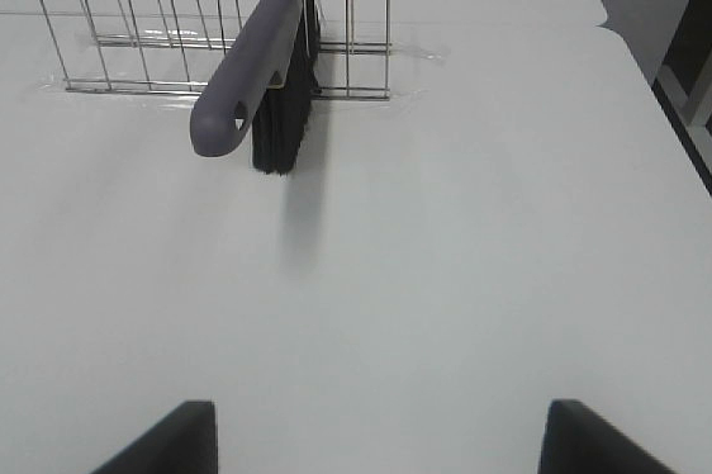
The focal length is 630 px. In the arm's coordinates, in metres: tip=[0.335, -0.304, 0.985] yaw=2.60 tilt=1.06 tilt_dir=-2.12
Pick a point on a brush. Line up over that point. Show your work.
Brush: at (260, 90)
Spot straight below the gripper: below the picture
Error right in the picture ≈ -0.068 m
Error up in the picture ≈ 0.289 m
Picture right, in the arm's axes = (cos(yaw), sin(yaw)) = (cos(2.60), sin(2.60)) = (-0.857, 0.516)
Picture up, in the arm's axes = (-sin(yaw), cos(yaw)) = (-0.516, -0.857)
Move = error right * picture right + error up * picture up = -0.068 * (-0.857, 0.516) + 0.289 * (-0.516, -0.857) = (-0.091, -0.283) m
New position = tip + move = (0.335, -0.304) + (-0.091, -0.283) = (0.244, -0.587) m
Length of the move = sqrt((-0.091)^2 + (-0.283)^2) = 0.297 m
Already lined up (within 0.02 m)? 0.297 >= 0.02, so no
